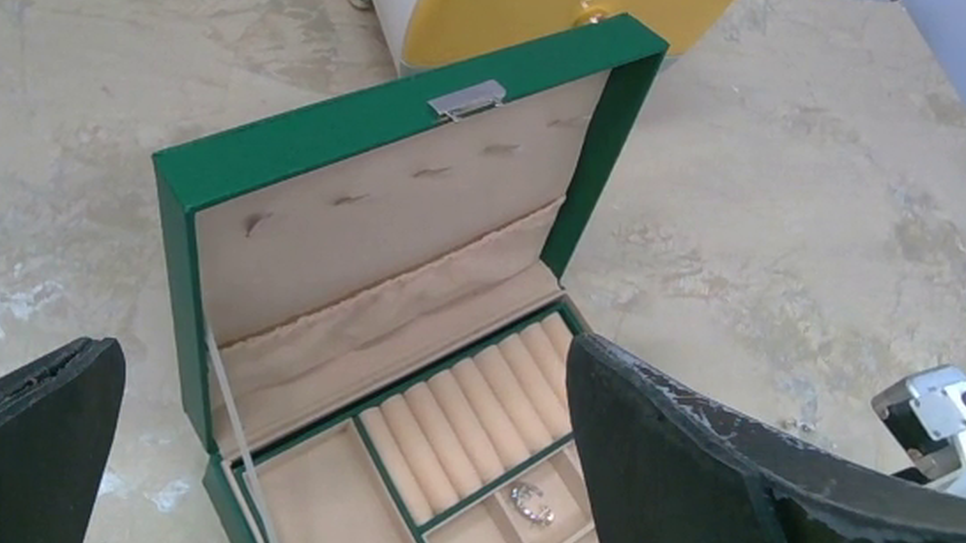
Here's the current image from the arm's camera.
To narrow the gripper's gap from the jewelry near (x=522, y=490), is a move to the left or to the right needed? right
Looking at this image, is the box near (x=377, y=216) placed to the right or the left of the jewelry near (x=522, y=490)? left
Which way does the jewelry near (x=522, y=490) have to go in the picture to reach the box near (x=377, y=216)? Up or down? up
